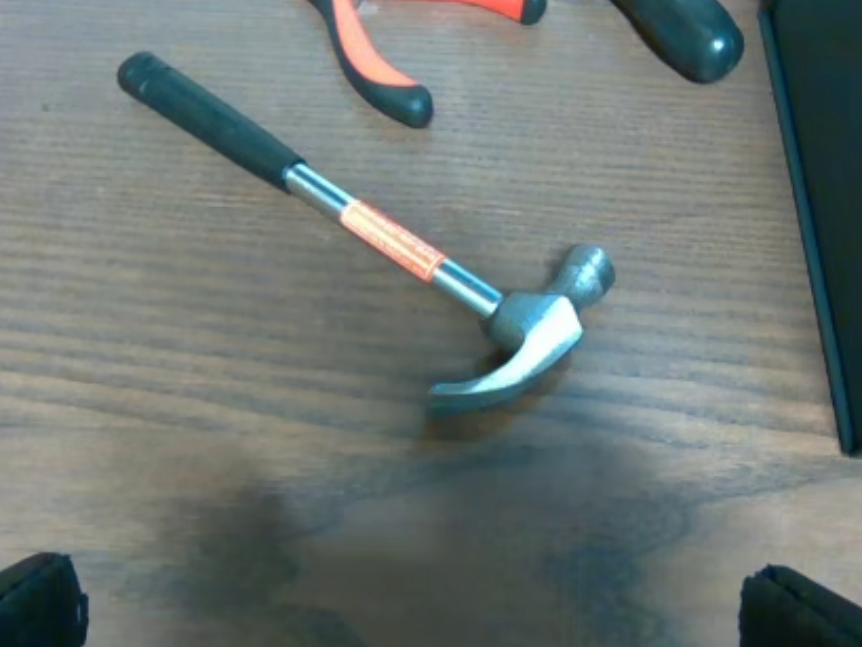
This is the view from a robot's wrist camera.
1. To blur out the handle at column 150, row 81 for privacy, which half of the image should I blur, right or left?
left
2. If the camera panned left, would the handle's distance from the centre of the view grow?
no
